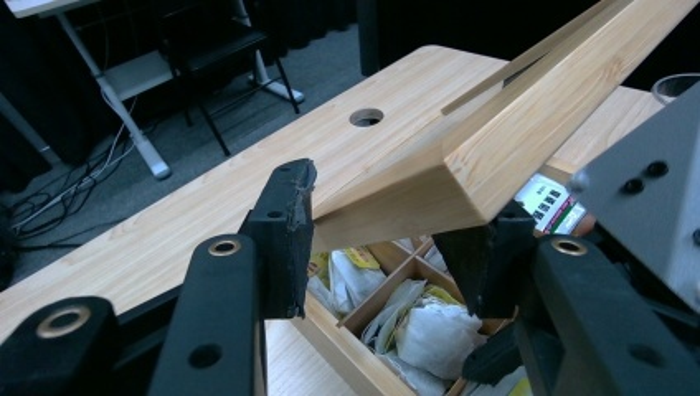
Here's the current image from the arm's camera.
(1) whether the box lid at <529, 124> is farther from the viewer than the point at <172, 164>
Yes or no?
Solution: No
